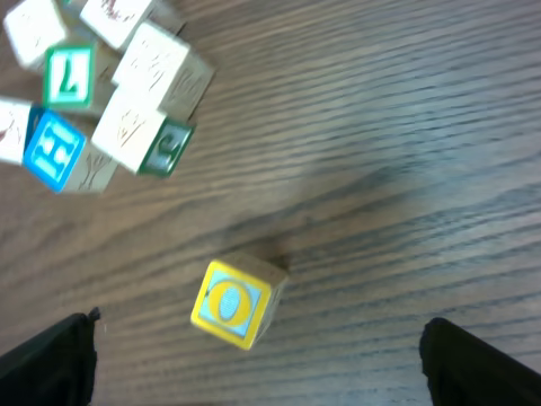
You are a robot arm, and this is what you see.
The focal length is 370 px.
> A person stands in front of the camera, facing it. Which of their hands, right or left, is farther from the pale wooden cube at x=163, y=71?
Left
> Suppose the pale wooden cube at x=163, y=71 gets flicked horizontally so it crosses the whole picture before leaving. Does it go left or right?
Right
